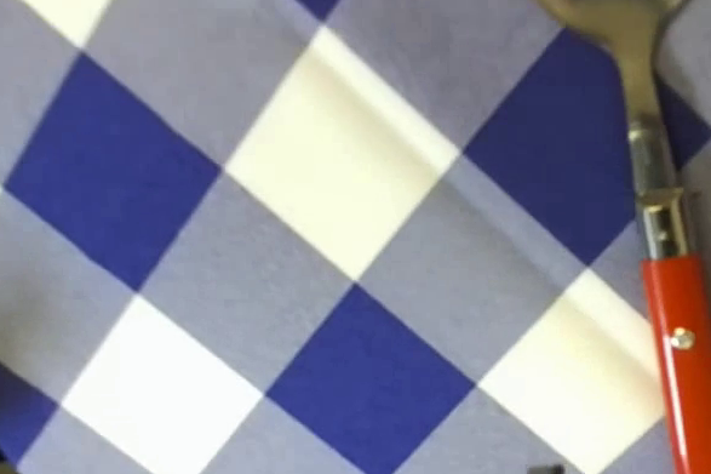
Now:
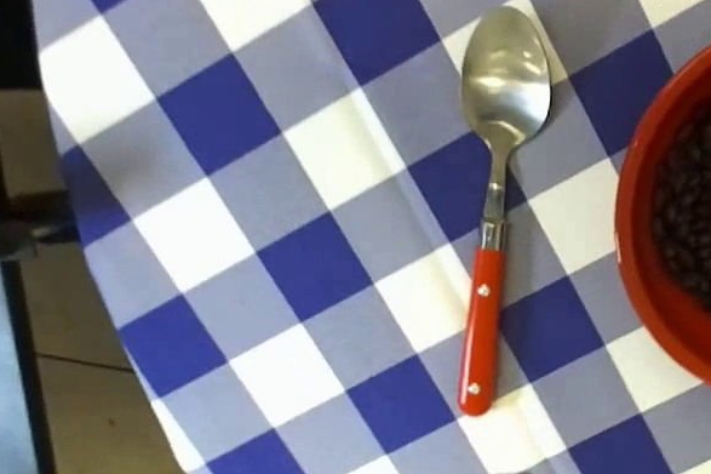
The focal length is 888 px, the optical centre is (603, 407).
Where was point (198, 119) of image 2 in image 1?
[82, 197]
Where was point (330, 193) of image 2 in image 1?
[344, 250]
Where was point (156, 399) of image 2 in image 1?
out of view
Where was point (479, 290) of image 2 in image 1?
[670, 339]
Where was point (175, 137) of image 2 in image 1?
[60, 243]
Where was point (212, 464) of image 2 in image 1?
out of view
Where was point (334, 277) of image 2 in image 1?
[406, 392]
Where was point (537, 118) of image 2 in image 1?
out of view
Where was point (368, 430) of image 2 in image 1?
out of view
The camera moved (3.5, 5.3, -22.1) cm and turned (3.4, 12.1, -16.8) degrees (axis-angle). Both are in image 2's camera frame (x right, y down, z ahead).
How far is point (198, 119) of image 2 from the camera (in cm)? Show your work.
Match in image 1: (82, 197)
Lens distortion: small
Corrected for the turn = (82, 197) rotated by (-3.4, -12.1, 16.8) degrees = (-100, 34)
Disparity in x = -100 − 198 = -298 px
Pixels from centre = -100 − 603 = -703 px
Depth = (focal length × move right − pixels from centre × move ahead) / disparity = (888 × 3.5 − (-703) × (-22.1)) / (-298) = (3108 − 15536.3) / (-298) = -12428.3 / (-298) = 41.7 cm
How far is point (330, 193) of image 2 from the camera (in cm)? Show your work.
Match in image 1: (344, 250)
Lens distortion: small
Corrected for the turn = (344, 250) rotated by (-3.4, -12.1, 16.8) degrees = (186, 191)
Disparity in x = 186 − 330 = -144 px
Pixels from centre = 186 − 603 = -417 px
Depth = (focal length × move right − pixels from centre × move ahead) / disparity = (888 × 3.5 − (-417) × (-22.1)) / (-144) = (3108 − 9215.7) / (-144) = -6107.7 / (-144) = 42.4 cm
